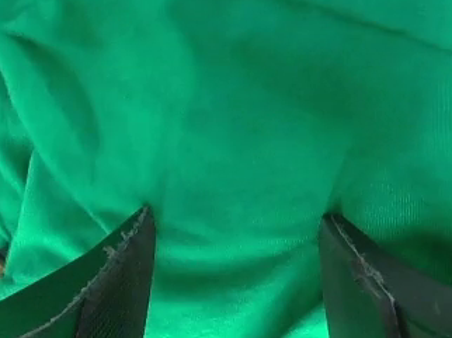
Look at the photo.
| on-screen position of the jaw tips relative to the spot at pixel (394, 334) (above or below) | above |
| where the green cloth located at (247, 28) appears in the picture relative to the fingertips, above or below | above |
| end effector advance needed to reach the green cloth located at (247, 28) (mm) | 22 |
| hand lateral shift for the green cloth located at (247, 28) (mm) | 2 right |
